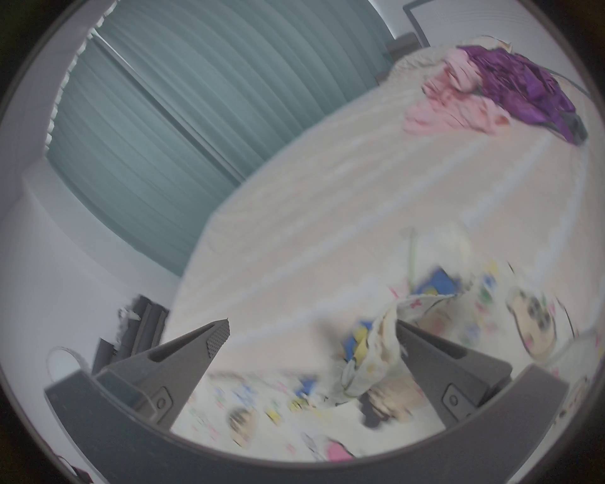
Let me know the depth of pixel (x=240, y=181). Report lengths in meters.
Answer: 1.275 m
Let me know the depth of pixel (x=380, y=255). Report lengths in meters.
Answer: 0.158 m
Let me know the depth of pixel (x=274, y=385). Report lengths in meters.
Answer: 0.139 m
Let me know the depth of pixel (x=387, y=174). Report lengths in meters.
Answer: 0.220 m
